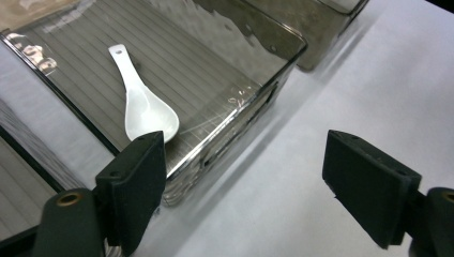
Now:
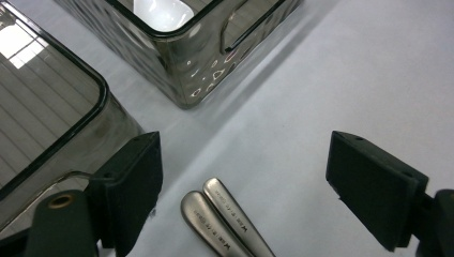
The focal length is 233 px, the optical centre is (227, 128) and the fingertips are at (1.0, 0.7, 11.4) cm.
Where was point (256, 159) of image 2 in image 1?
out of view
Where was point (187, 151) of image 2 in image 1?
[168, 249]
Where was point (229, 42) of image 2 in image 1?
[209, 157]
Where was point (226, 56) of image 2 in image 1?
[205, 166]
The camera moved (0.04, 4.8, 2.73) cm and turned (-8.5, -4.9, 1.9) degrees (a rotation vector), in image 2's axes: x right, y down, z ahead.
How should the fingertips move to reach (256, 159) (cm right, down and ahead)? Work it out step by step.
In image 1: out of view, so can't triangulate
Depth by eye ≈ 15.5 cm
Right of the camera = (x - centre x) * depth / focal length = (256 - 227) * 15.5 / 233 = 1.9 cm
Down from the camera = (y - centre y) * depth / focal length = (159 - 128) * 15.5 / 233 = 2.1 cm
From the fingertips = (right, down, depth) - fingertips = (1.9, 2.1, 15.5) - (1.0, 0.7, 11.4) = (0.9, 1.4, 4.1) cm
Between the fingers? no
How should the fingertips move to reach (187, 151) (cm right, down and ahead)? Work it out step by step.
In image 1: (168, 249)
Lens distortion: small
With the camera's turn undone = (168, 249) rotated by (8.5, 4.9, -1.9) degrees = (195, 208)
Parallax in y = 208 - 151 = 57 px
Pixels from centre = 208 - 128 = 80 px
Depth = (focal length * move down - pixels from centre * move ahead) / parallax = (233 * 4.8 - 80 * 2.73) / 57 = (1118.4 - 218.4) / 57 = 900 / 57 = 15.8 cm
Right of the camera = (x - centre x) * depth / focal length = (187 - 227) * 15.8 / 233 = -2.7 cm
Down from the camera = (y - centre y) * depth / focal length = (151 - 128) * 15.8 / 233 = 1.6 cm
From the fingertips = (right, down, depth) - fingertips = (-2.7, 1.6, 15.8) - (1.0, 0.7, 11.4) = (-3.7, 0.9, 4.4) cm
Between the fingers? no
